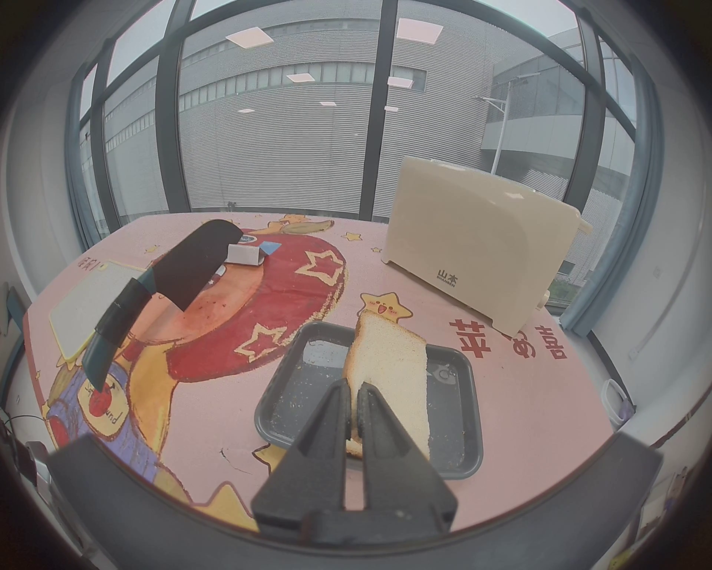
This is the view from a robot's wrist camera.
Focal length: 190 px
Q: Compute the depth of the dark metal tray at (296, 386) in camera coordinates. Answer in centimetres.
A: About 13.7 centimetres from the camera.
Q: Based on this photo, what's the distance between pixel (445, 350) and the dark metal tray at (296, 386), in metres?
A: About 0.133 metres.
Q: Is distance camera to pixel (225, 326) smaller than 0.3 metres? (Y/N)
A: Y
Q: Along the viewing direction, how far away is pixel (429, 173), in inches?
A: About 8.0 inches from the camera.
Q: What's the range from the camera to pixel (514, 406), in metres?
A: Pixel (514, 406) sits about 0.129 metres away.
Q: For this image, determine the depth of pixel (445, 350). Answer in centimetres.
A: Close to 16.5 centimetres.
